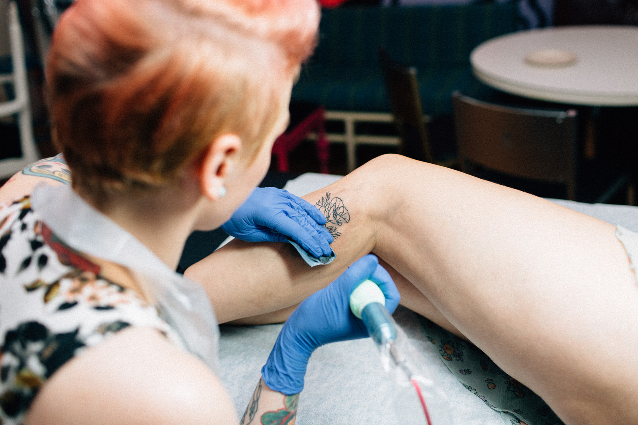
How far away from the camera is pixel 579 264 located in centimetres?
72

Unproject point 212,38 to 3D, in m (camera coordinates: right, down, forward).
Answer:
(-0.09, -0.15, 0.42)

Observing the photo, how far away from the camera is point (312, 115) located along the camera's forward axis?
2414 millimetres

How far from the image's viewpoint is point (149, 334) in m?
0.48

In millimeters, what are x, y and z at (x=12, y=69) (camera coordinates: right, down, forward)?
(-1560, -732, 2529)

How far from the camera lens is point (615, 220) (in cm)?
112

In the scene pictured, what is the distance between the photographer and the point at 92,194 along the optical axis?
1.67 feet

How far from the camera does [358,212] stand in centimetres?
92

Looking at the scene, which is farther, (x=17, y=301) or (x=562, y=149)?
(x=562, y=149)

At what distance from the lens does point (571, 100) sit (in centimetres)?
171

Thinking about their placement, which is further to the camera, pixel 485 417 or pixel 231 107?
pixel 485 417

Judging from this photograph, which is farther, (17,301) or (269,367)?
(269,367)

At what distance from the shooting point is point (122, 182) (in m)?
0.47

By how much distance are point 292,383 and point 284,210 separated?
302mm

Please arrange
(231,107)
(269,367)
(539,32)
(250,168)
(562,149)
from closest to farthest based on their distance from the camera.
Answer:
(231,107) < (250,168) < (269,367) < (562,149) < (539,32)

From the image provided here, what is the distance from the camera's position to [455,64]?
2955mm

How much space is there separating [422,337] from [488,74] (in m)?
1.35

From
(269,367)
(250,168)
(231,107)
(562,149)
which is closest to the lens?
(231,107)

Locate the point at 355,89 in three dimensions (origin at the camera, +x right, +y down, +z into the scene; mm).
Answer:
(200, -677, 2717)

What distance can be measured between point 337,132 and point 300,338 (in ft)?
8.49

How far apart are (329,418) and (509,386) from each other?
0.31 meters

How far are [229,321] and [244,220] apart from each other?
221 millimetres

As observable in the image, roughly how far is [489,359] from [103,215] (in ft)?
2.29
